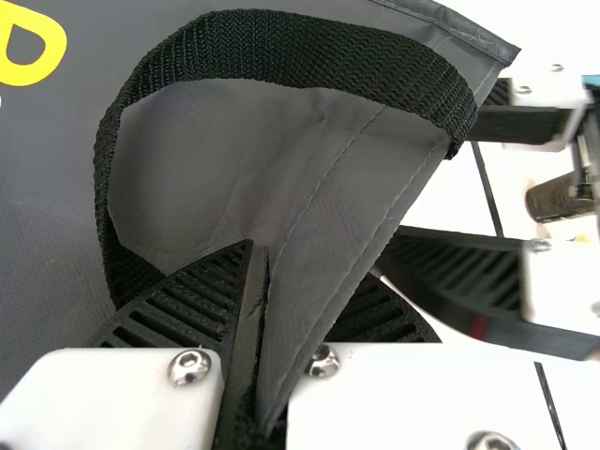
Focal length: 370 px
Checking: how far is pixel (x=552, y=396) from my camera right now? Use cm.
About 50.4 cm from the camera.
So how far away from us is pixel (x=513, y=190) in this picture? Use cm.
57.7 cm from the camera.
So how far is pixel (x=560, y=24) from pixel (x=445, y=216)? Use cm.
Approximately 37.4 cm.
